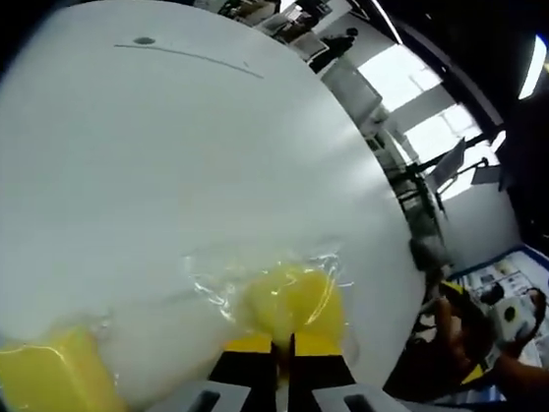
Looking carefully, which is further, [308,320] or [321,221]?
[321,221]

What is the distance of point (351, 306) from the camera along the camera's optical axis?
8.33 inches

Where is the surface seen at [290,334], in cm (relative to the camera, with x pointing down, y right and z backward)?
(6.9, 0.8, -9.7)

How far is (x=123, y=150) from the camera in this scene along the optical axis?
0.13 meters

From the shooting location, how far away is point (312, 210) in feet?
0.80

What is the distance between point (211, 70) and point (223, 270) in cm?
28.6

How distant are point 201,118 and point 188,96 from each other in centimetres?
4.0

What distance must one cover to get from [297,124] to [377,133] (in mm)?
2008

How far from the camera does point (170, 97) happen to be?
18.3 centimetres

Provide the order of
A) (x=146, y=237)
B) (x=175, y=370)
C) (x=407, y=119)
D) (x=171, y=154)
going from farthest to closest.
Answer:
(x=407, y=119)
(x=171, y=154)
(x=146, y=237)
(x=175, y=370)

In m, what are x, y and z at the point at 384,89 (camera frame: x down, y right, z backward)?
(-2.652, 2.323, -3.591)

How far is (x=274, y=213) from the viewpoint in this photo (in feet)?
0.66

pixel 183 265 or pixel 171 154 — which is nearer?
pixel 183 265

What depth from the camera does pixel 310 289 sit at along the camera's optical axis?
0.371ft

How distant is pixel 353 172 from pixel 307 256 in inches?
10.49

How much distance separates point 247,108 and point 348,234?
0.22m

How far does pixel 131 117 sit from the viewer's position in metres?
0.14

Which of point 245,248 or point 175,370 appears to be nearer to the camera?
point 175,370

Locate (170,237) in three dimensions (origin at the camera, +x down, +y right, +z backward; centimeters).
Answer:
(1.9, -7.1, -12.8)

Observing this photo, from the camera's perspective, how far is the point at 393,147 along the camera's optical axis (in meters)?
1.73

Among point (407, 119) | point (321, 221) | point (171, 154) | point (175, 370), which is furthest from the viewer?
point (407, 119)

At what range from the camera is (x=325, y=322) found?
10.8 centimetres

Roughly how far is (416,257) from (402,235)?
0.08 m
